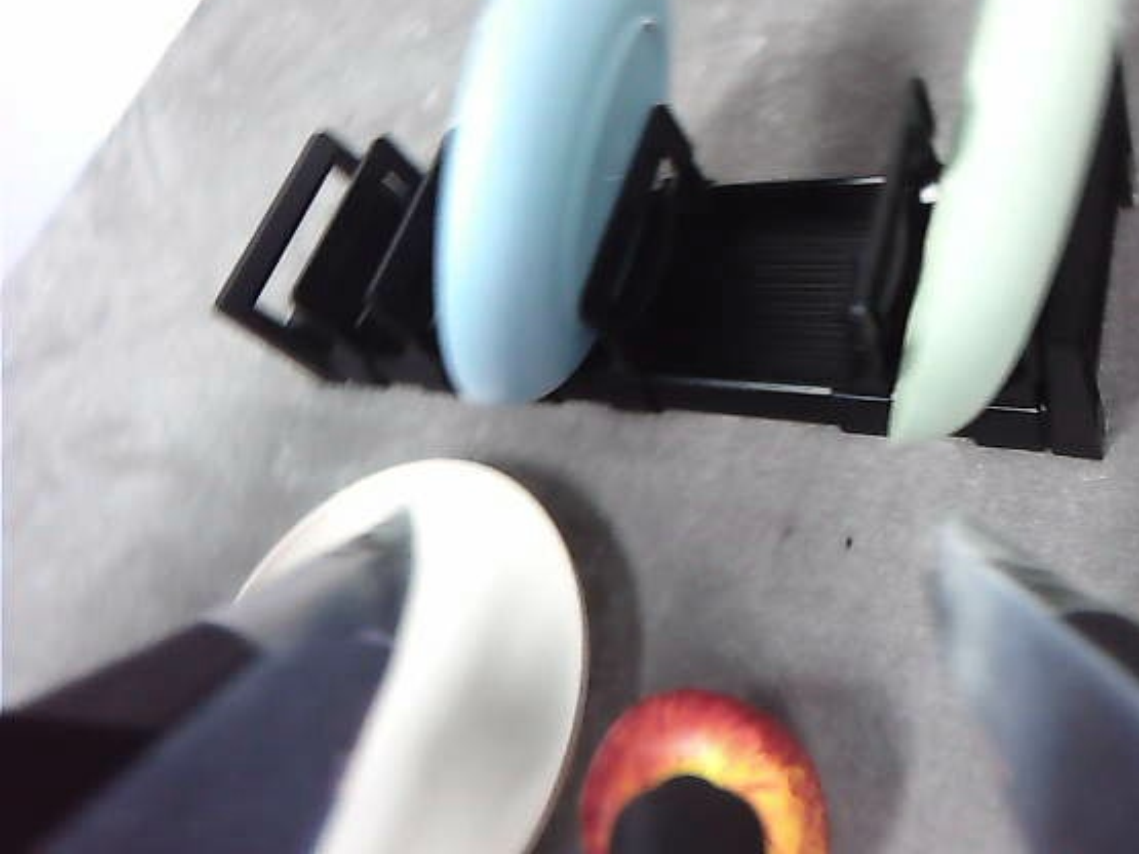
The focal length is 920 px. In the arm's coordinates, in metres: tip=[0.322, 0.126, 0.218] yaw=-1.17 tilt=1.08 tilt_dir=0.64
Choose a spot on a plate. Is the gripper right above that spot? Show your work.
Plate: at (460, 631)
Spot straight below the gripper: (933, 826)
Error right in the picture ≈ -0.181 m
Error up in the picture ≈ 0.085 m
Picture right, in the arm's axes = (cos(yaw), sin(yaw)) = (cos(-1.17), sin(-1.17)) = (0.390, -0.921)
Picture up, in the arm's axes = (-sin(yaw), cos(yaw)) = (0.921, 0.390)
Move = error right × picture right + error up × picture up = -0.181 × (0.390, -0.921) + 0.085 × (0.921, 0.390) = (0.008, 0.200) m
Target = tip + move = (0.322, 0.126) + (0.008, 0.200) = (0.330, 0.326) m
Distance to move = √(0.008² + 0.200²) = 0.200 m
Lined up (within 0.02 m)? 0.200 ≥ 0.02, so no
